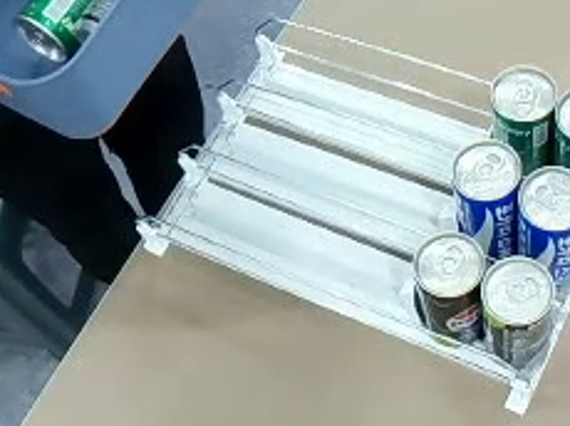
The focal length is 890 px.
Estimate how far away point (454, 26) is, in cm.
87.3
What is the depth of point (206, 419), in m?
0.75
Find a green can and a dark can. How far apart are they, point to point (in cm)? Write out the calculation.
Green can: pixel (60, 18), depth ≈ 65.2 cm
Dark can: pixel (452, 261), depth ≈ 63.2 cm
Gap in the image plane ≈ 34.5 cm
Depth gap = 65.2 - 63.2 = 2.0 cm
Straight-line distance = sqrt(gap in the image plane^2 + depth gap^2) = sqrt(34.5^2 + 2.0^2) = 34.6 cm
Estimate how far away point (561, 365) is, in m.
0.70
